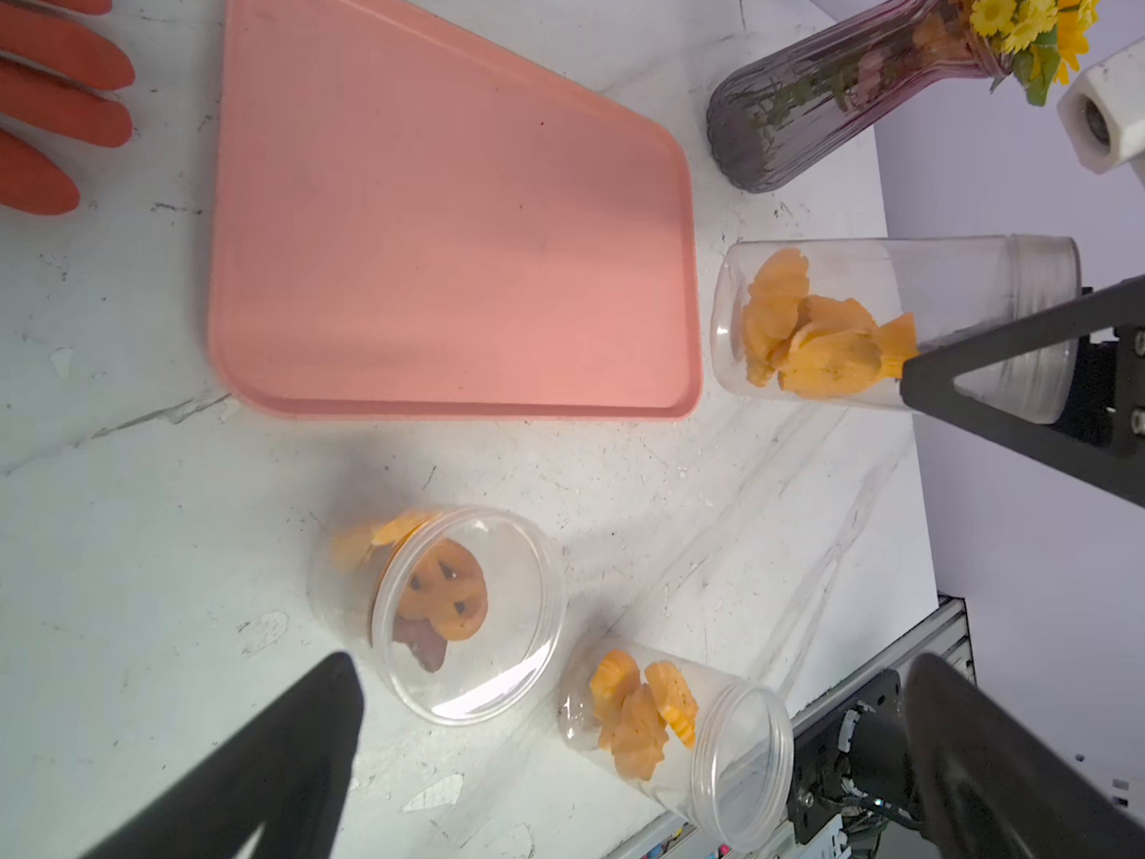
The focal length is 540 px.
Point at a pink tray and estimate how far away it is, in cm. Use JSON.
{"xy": [456, 218], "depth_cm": 32.0}
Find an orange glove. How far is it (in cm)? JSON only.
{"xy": [50, 101], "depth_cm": 20.3}
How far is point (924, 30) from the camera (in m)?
0.361
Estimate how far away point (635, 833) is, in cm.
35.5
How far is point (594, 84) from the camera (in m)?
0.409
